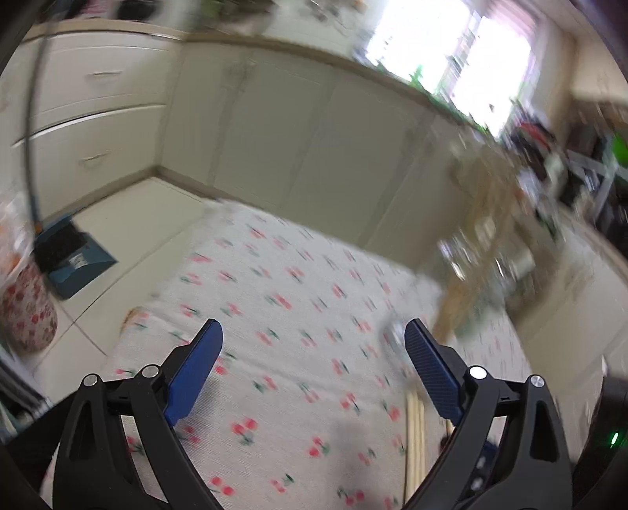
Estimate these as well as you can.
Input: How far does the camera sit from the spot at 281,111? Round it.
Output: approx. 0.80 m
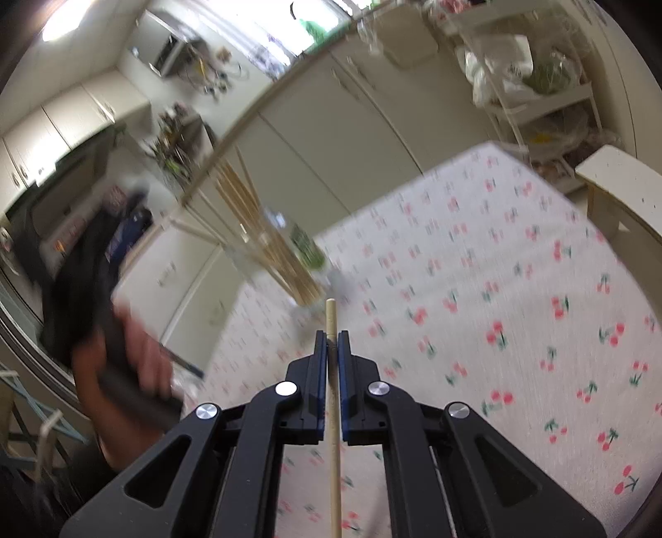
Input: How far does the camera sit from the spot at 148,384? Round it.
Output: approx. 0.14 m
